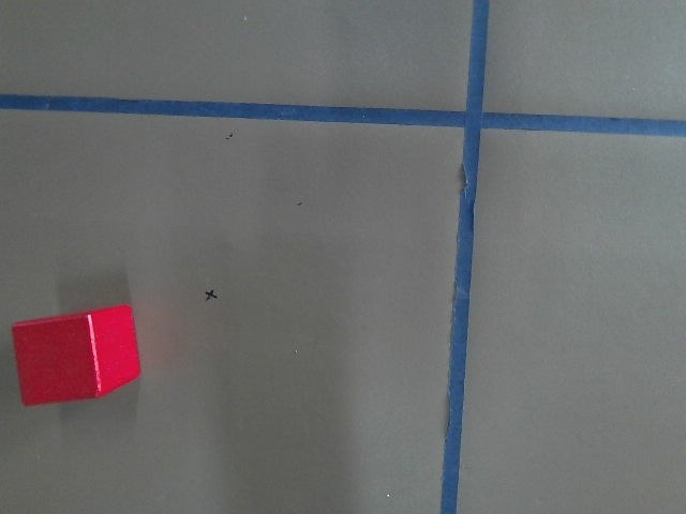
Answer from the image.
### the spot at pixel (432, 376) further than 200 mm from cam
Yes

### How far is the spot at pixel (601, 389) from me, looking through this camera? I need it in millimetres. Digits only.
317

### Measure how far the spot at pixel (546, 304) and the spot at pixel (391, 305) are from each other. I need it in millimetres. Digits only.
99

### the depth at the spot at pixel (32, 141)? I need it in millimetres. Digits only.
340

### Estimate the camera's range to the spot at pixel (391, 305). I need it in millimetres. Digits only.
325

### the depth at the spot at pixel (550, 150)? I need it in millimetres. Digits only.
317

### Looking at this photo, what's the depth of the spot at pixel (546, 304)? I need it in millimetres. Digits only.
319

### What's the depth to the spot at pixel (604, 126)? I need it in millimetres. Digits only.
315

